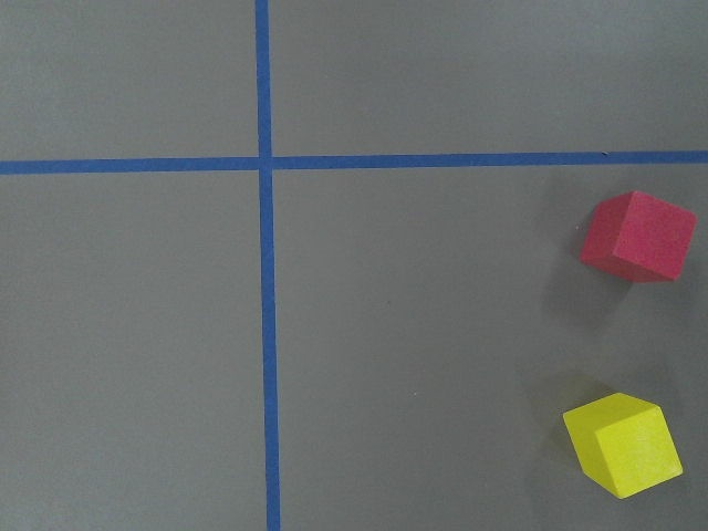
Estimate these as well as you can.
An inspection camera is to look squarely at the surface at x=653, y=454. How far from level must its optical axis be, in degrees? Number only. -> 88
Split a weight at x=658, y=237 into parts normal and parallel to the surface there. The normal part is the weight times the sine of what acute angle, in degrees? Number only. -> 88
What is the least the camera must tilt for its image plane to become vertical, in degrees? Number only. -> 86
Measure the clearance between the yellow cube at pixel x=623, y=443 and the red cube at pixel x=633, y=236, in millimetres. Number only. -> 83
